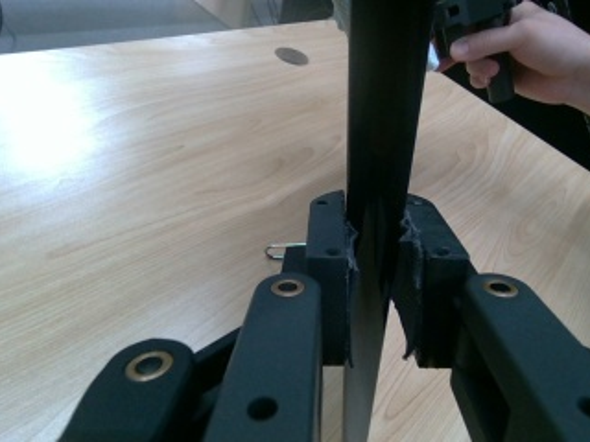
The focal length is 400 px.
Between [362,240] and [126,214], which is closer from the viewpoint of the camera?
[362,240]

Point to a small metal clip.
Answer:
(279,249)

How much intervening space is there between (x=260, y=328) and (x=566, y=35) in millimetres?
383

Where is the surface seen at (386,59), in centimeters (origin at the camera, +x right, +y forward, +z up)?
(1.6, 7.1, 2.9)

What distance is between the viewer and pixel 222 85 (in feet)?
1.54

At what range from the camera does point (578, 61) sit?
12.61 inches

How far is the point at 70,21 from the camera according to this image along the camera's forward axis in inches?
63.95

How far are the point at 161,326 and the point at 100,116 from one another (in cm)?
22.3

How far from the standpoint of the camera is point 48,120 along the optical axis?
14.25 inches

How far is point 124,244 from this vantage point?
297 millimetres

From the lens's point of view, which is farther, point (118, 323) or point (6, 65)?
point (6, 65)

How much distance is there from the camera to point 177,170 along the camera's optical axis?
35.9 cm

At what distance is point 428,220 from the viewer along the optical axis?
9.5cm

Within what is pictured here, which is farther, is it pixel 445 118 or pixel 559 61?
pixel 445 118

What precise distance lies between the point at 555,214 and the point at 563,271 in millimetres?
100

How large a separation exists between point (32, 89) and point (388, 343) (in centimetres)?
38.6

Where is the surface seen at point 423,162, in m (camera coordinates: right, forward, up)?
(0.153, 0.466, 0.069)

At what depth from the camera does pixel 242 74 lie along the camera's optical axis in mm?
495
